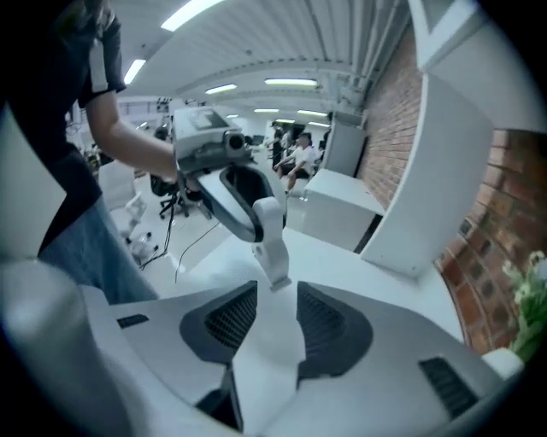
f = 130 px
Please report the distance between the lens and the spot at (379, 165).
It's 103.2 cm away.
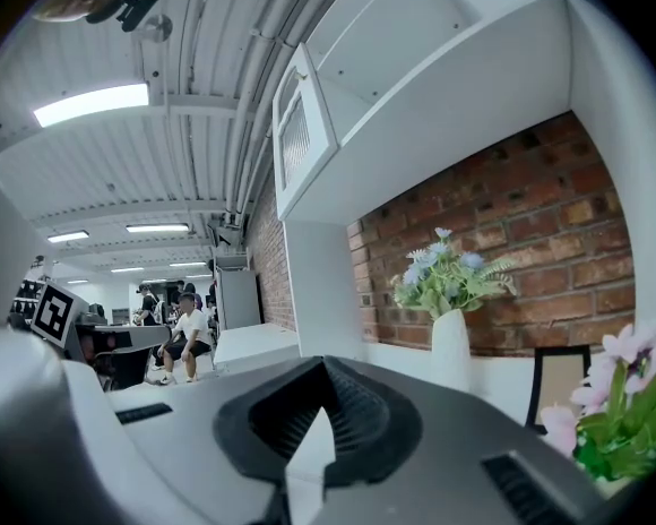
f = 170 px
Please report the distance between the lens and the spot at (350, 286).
It's 56.6 cm away.
